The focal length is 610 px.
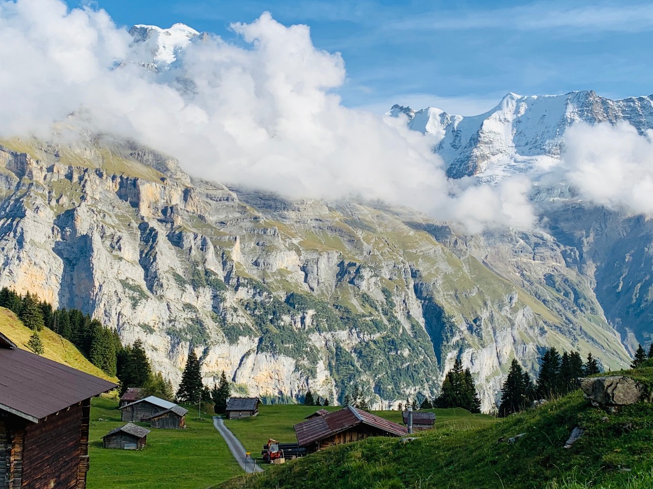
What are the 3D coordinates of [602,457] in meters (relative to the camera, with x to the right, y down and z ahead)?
(7.04, 5.46, 15.53)

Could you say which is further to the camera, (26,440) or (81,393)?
(81,393)

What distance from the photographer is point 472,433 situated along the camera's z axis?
28.6m

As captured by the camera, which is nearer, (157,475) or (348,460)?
(348,460)

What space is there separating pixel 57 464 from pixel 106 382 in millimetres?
5526

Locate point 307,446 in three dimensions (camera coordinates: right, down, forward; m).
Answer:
(-1.65, 17.54, 52.66)

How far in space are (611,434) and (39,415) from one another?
19797 mm

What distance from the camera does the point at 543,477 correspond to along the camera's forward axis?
1665 cm

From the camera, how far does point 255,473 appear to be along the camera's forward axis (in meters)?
43.9

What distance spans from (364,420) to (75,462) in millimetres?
26052

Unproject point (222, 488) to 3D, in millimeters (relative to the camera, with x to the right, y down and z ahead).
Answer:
(-8339, 19649, 48994)

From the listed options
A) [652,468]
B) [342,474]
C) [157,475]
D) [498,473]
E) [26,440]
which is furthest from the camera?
[157,475]

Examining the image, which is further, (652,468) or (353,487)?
(353,487)

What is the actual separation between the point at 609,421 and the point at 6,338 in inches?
1071

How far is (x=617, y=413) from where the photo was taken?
17822mm

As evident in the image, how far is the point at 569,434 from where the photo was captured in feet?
59.9

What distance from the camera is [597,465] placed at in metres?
15.3

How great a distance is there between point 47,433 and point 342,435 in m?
29.1

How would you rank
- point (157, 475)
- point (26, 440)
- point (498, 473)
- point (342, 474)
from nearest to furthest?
point (498, 473), point (26, 440), point (342, 474), point (157, 475)

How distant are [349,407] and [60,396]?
36.9 m

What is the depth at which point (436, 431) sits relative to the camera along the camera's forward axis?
33.7 meters

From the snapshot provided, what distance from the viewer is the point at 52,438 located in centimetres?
2843

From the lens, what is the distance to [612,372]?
73.5 feet
